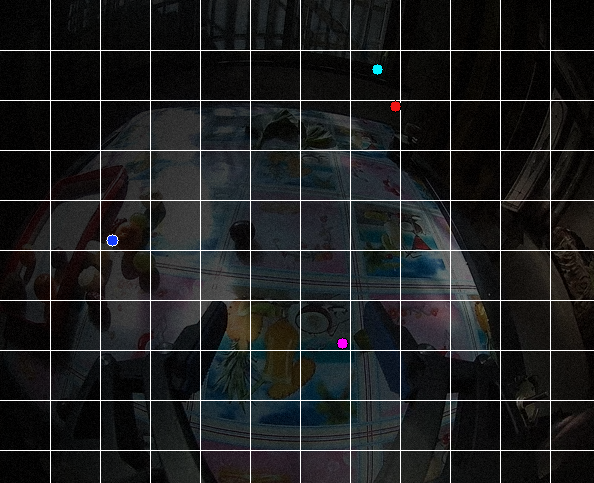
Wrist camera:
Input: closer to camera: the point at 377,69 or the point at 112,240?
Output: The point at 112,240
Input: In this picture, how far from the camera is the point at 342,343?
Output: Roughly 0.186m
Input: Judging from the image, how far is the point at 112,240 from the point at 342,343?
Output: Roughly 0.299m
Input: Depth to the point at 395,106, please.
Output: Roughly 1.129m
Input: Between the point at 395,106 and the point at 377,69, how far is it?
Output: Roughly 0.271m
